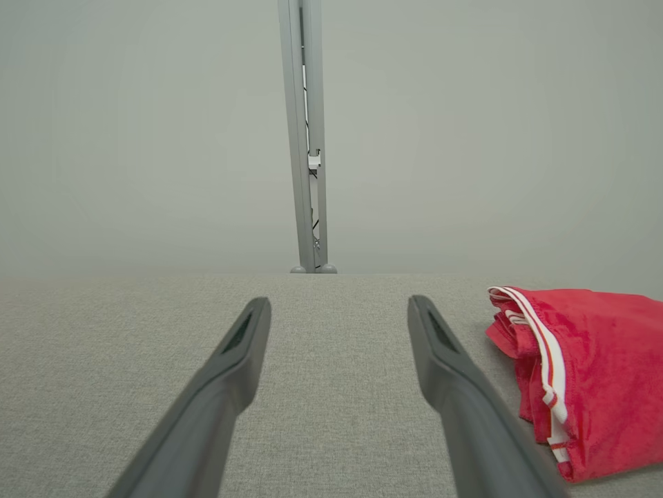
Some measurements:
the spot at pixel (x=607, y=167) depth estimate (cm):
68.3
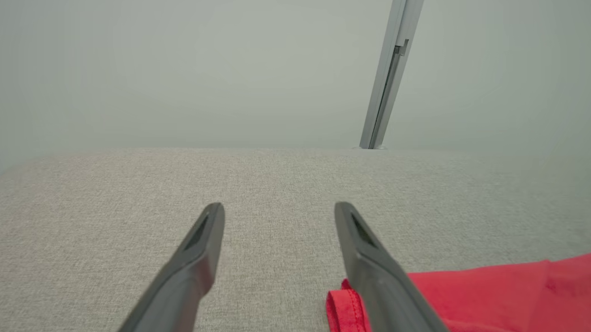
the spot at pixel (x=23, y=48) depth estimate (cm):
54.6
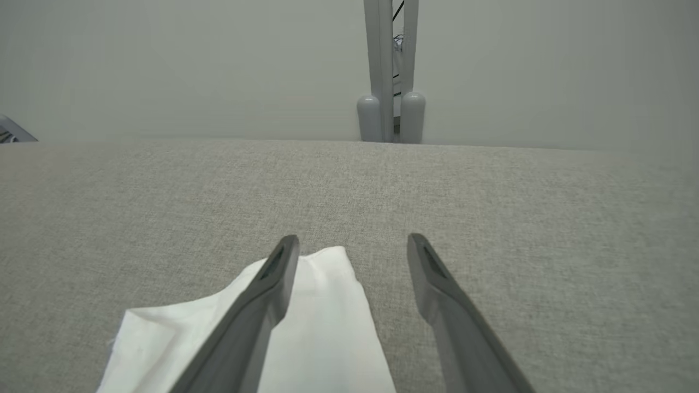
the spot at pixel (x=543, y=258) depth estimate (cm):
12.6
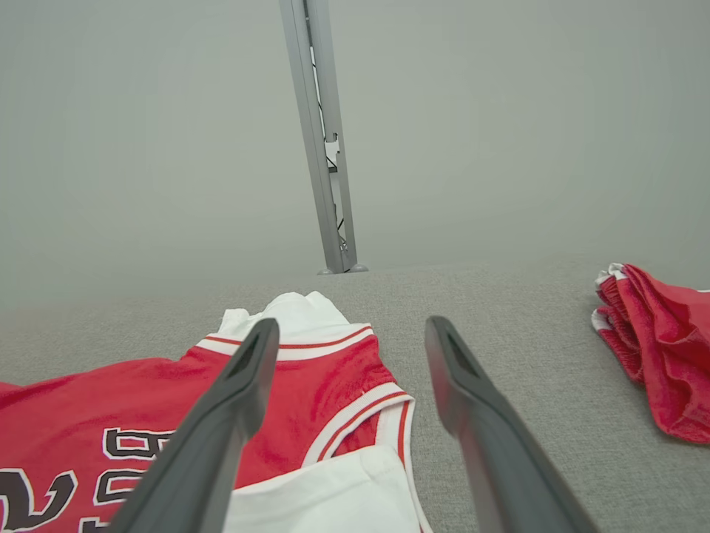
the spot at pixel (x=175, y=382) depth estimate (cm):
28.1
